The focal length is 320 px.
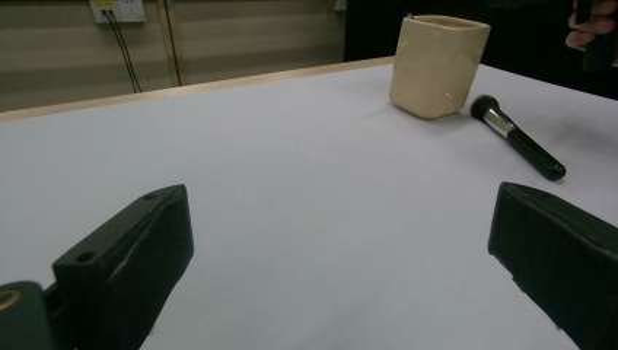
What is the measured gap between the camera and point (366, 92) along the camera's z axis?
1.524ft

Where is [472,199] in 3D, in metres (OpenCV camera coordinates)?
(0.139, 0.020, 0.268)

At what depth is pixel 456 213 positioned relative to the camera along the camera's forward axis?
25.1 centimetres

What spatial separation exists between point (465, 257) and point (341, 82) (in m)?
0.355

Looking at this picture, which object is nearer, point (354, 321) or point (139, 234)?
point (139, 234)

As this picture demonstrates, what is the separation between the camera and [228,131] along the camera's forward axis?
343 mm

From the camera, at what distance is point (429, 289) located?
19.1cm

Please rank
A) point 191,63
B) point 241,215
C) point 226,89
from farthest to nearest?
point 191,63 > point 226,89 > point 241,215

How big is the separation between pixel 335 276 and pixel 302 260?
0.078 ft

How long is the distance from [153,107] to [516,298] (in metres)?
0.402

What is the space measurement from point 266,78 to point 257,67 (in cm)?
113.9

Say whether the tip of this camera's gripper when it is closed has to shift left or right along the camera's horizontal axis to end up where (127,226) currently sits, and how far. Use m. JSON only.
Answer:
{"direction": "left", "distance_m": 0.049}

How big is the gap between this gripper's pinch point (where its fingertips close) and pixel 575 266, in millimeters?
67

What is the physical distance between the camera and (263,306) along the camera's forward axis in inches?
6.95

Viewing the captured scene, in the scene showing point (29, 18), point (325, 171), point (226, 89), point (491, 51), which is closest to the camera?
point (325, 171)

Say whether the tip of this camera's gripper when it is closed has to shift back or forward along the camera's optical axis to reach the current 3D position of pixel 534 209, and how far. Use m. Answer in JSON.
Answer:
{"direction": "back", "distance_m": 0.036}

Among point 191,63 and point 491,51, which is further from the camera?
point 191,63

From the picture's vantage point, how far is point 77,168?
27.4cm

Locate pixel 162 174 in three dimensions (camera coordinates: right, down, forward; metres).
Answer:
(-0.128, -0.001, 0.274)

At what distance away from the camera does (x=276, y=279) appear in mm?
192

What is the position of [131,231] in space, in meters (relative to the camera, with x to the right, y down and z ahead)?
(-0.038, 0.012, 0.067)

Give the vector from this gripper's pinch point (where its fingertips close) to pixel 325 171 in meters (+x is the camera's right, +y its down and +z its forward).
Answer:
(0.005, -0.011, 0.177)

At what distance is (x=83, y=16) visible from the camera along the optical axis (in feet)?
3.660

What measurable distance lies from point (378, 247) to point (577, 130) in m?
0.358

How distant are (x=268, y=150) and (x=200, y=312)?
17.6 centimetres

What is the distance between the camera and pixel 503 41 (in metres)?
0.872

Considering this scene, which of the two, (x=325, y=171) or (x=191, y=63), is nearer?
(x=325, y=171)
